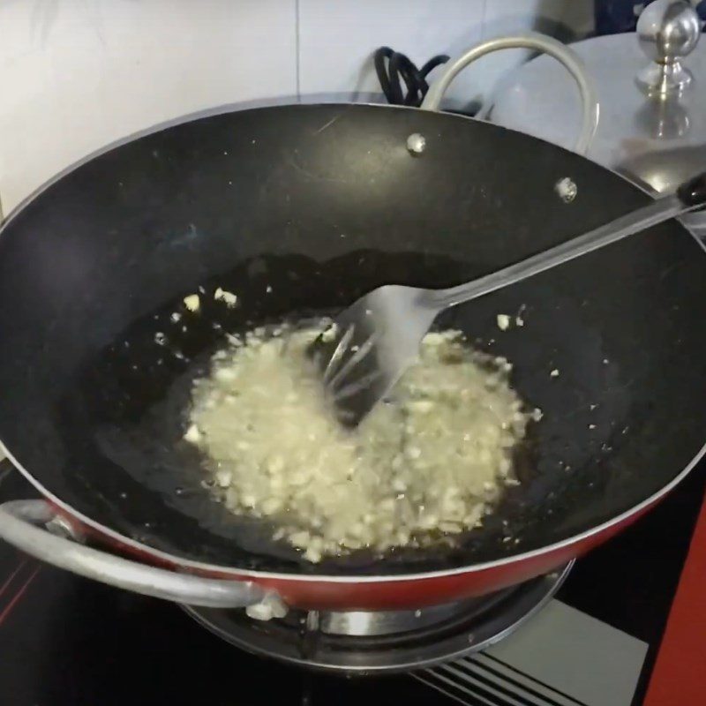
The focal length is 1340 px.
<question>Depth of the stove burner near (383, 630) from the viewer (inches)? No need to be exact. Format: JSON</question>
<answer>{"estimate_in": 26}</answer>
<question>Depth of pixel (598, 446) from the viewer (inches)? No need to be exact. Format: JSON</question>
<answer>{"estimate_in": 27}</answer>
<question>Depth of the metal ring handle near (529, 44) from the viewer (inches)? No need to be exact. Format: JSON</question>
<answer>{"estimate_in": 31}</answer>
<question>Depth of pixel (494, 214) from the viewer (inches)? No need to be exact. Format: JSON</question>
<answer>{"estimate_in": 31}</answer>
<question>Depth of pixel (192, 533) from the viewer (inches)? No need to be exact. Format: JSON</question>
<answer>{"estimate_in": 26}</answer>
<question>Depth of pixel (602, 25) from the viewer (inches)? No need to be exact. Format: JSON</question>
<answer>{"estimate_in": 40}</answer>
